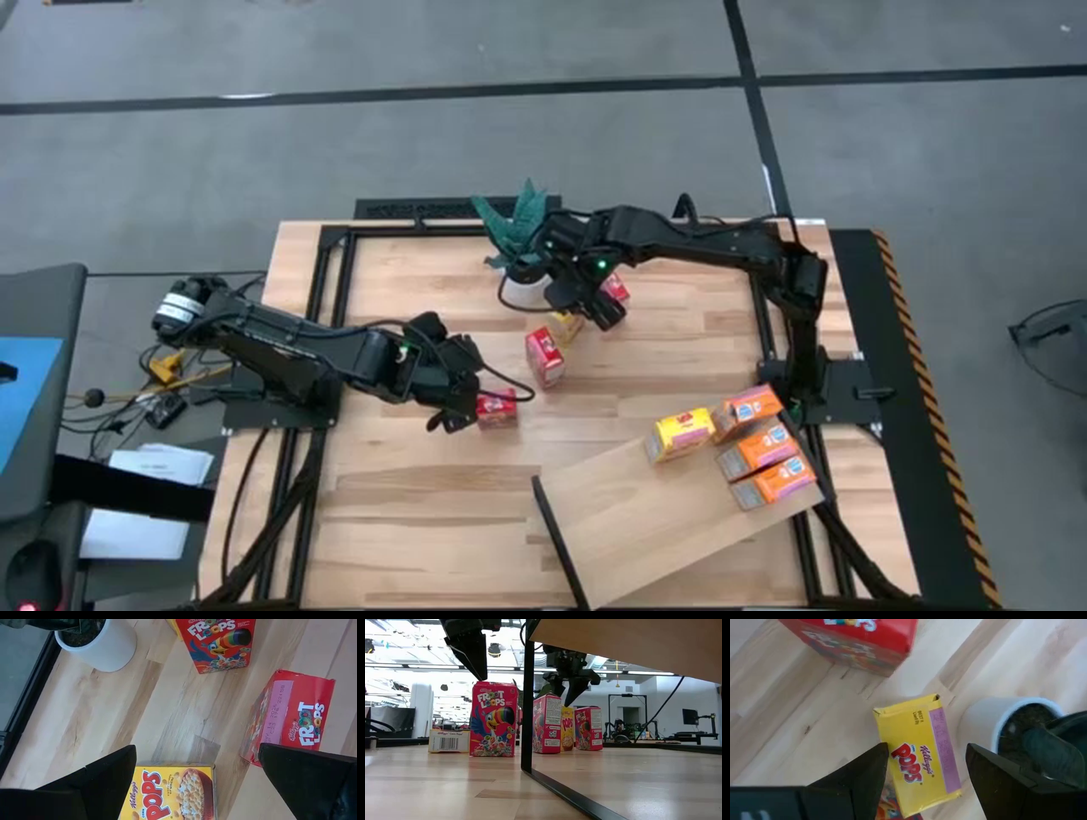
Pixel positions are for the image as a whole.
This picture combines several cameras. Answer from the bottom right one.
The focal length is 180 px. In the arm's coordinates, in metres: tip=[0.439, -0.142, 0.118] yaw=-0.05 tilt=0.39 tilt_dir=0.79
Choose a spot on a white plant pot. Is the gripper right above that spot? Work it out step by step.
White plant pot: at (1009, 728)
Where the gripper would land: (894, 728)
Gap right in the image ~ 0.101 m
Gap up in the image ~ 0.006 m
Image right, in the arm's axes = (cos(yaw), sin(yaw)) = (cos(-0.05), sin(-0.05)) = (0.999, -0.050)
Image up, in the arm's axes = (-sin(yaw), cos(yaw)) = (0.050, 0.999)
Move = gap right * image right + gap up * image up = 0.101 * (0.999, -0.050) + 0.006 * (0.050, 0.999) = (0.101, 0.001) m
Target = tip + move = (0.439, -0.142) + (0.101, 0.001) = (0.540, -0.141) m
Distance to move = sqrt(0.101**2 + 0.001**2) = 0.101 m
Lined up (within 0.02 m)? 0.101 >= 0.02, so no
